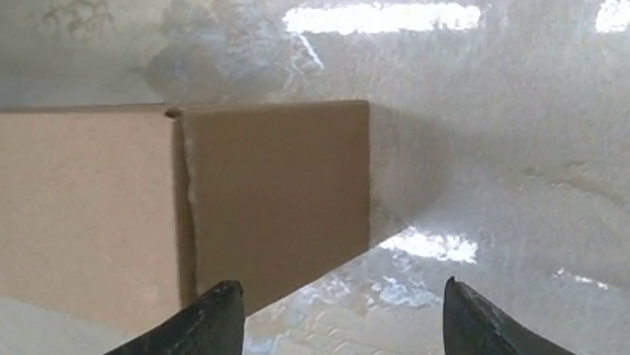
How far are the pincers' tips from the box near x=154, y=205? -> Approximately 5.2 cm.
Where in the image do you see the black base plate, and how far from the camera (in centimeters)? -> Black base plate not visible.
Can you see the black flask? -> Nope.
